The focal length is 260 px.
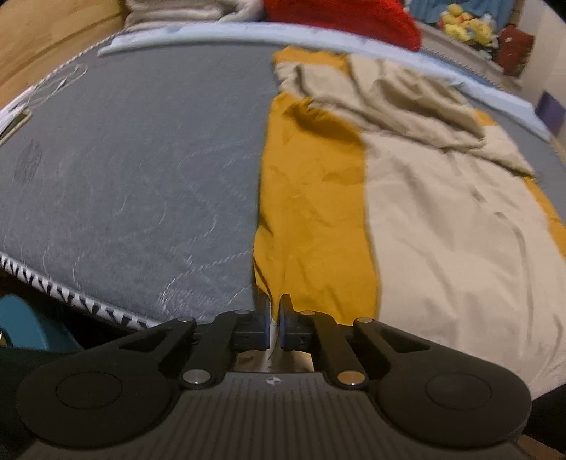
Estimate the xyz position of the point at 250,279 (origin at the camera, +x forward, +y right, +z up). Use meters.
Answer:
(0.202, -0.021, -0.034)

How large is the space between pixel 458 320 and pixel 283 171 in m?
0.221

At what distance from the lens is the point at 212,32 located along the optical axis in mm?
605

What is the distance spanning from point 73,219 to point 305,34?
31.69 inches

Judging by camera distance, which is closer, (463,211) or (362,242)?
(362,242)

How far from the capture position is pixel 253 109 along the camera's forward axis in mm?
359

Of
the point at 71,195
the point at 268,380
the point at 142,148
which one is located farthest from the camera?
the point at 142,148

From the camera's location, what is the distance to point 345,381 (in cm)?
5.8

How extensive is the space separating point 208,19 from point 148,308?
39.38 inches

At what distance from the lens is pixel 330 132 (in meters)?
0.306

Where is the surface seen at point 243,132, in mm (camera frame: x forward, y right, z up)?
(321, -44, 135)

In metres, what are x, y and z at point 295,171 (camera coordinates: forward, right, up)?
(0.262, 0.019, 0.066)

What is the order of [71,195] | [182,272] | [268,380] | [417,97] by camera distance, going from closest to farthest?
[268,380] → [182,272] → [71,195] → [417,97]

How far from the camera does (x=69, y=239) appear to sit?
0.210m

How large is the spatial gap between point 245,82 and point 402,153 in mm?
305

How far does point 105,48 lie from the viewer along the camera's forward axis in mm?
580

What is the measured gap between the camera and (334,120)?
30.2 cm

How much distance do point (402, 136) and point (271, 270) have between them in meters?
0.311

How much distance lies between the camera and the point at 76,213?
0.754 feet

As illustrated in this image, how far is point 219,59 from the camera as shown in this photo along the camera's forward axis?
1.669 feet

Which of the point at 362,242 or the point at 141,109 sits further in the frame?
the point at 141,109

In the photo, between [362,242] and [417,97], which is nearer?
[362,242]

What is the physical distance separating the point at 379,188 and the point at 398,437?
0.889 ft
